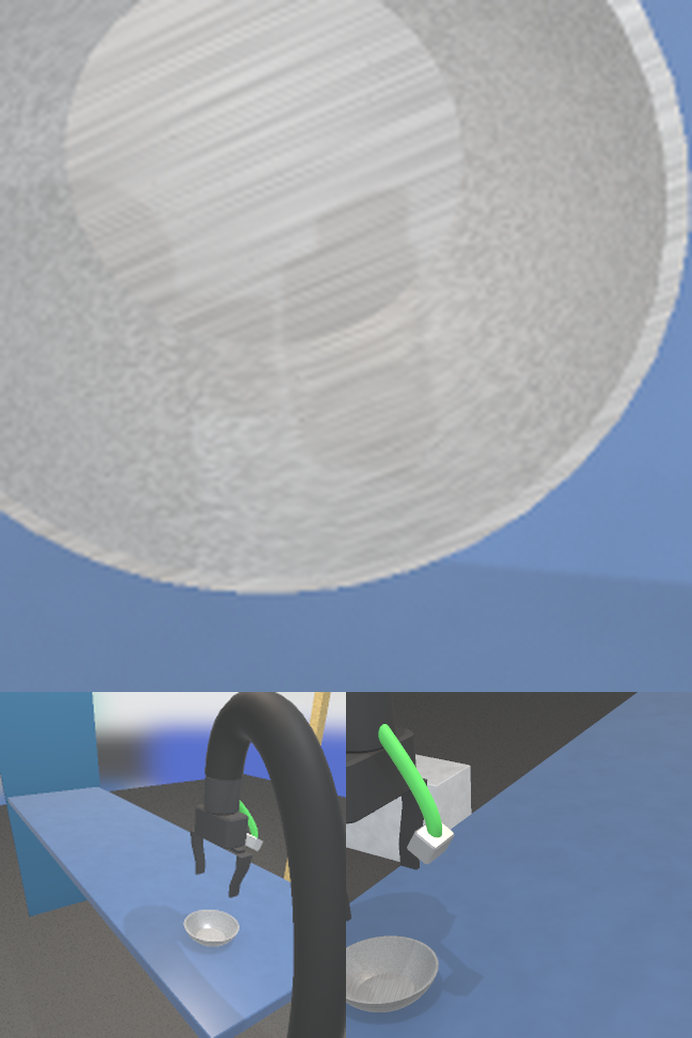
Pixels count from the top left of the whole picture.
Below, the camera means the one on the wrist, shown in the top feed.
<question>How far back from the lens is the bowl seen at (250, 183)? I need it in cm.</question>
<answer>21.1 cm</answer>
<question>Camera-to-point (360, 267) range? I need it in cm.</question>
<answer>21.8 cm</answer>
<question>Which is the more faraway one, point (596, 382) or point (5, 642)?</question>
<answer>point (5, 642)</answer>
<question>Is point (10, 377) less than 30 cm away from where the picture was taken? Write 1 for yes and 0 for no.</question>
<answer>1</answer>
